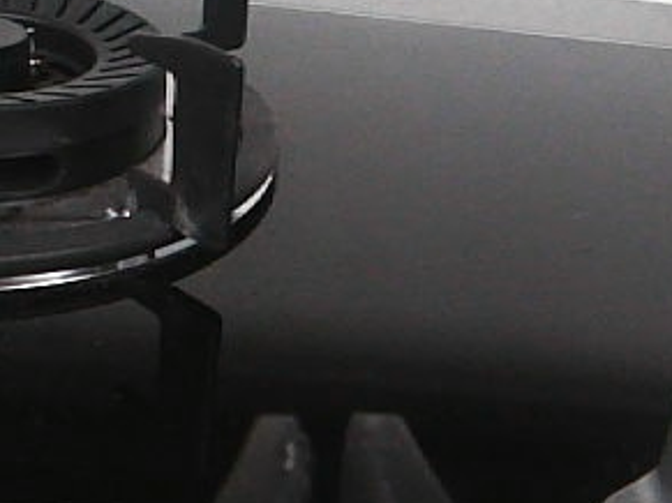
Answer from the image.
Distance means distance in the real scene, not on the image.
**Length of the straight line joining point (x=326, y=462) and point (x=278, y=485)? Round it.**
13 centimetres.

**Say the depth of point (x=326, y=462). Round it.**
23 centimetres.

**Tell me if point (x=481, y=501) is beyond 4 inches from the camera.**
Yes.

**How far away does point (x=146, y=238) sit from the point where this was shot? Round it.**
28 centimetres.

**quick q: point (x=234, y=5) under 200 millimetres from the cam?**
No.

